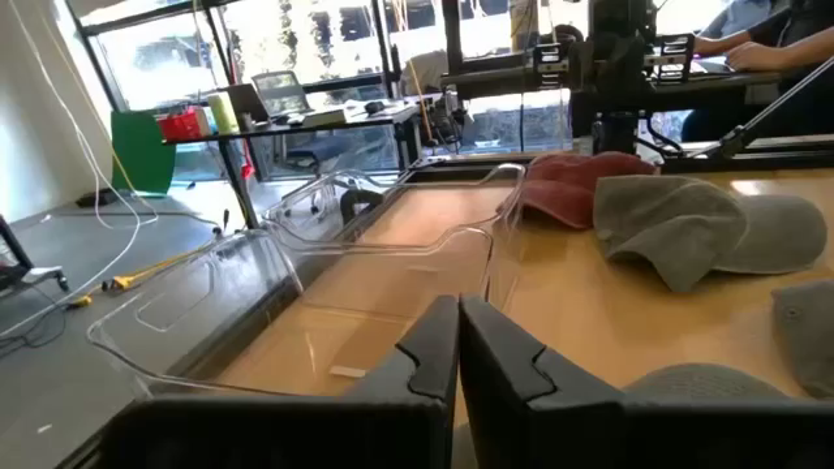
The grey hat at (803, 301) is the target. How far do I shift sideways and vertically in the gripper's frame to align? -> 27.2 centimeters to the right and 9.3 centimeters down
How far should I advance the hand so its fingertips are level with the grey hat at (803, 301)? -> Around 17.8 centimeters
